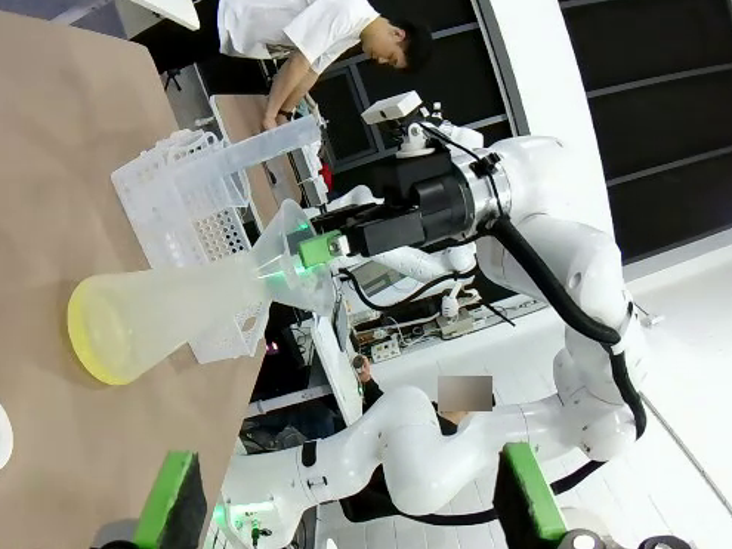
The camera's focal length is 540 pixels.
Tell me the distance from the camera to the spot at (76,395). Roughly 0.39 metres
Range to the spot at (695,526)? Roughly 2.29 metres
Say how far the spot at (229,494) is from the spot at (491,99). Roughly 4.42 metres
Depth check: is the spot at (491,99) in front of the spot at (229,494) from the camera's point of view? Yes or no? No
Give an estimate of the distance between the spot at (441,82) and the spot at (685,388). Roughly 3.20 metres
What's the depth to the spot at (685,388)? Roughly 3.28 metres
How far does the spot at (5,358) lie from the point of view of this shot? Roughly 0.32 metres
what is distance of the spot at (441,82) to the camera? Roughly 4.50 metres
